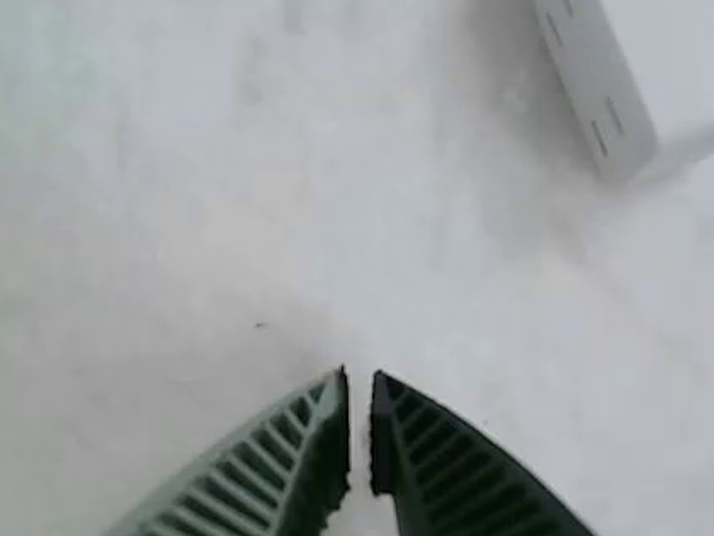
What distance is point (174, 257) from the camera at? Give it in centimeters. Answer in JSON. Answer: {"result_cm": 17.1}
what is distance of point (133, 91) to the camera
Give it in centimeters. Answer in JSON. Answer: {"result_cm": 17.5}
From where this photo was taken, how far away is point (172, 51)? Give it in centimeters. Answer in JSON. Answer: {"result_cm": 17.6}
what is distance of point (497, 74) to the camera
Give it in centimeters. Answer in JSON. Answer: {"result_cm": 17.3}
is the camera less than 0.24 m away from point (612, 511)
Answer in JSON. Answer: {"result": true}
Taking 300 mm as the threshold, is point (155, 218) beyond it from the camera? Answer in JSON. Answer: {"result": false}
